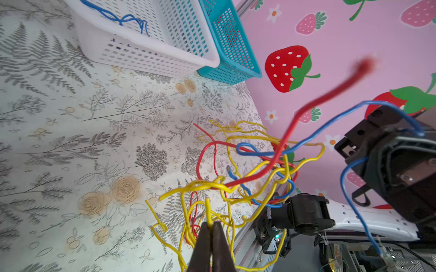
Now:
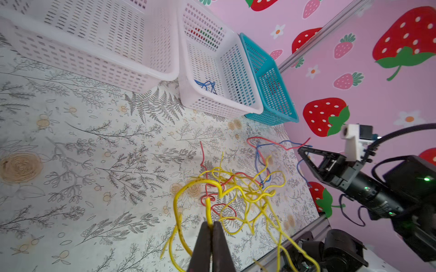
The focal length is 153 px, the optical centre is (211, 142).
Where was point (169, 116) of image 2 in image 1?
[59, 80]
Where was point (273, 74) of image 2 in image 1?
[230, 18]
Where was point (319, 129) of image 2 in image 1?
[282, 84]
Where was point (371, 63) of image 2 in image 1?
[334, 1]
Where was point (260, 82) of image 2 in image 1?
[215, 30]
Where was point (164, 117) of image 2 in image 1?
[46, 82]
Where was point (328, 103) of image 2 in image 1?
[290, 53]
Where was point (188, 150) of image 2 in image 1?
[110, 133]
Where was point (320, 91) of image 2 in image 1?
[283, 38]
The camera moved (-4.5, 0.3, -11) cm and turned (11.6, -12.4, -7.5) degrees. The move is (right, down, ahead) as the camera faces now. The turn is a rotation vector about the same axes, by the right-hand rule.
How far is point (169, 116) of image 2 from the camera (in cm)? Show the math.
In image 1: (59, 80)
Lens distortion: small
With the camera's turn undone = (59, 80) rotated by (-11.6, 12.4, 7.5) degrees = (126, 107)
Parallax in x = 126 - 169 = -43 px
Pixels from centre = 126 - 211 = -85 px
Depth = (focal length × move right - pixels from centre × move ahead) / parallax = (153 × (-4.5) - (-85) × (-11)) / (-43) = (-688.5 - 935) / (-43) = -1623.5 / (-43) = 37.8 cm
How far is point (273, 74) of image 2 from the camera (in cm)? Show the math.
In image 1: (230, 18)
Lens distortion: small, but non-square pixels can throw off triangulation
Depth by eye ≈ 74.4 cm
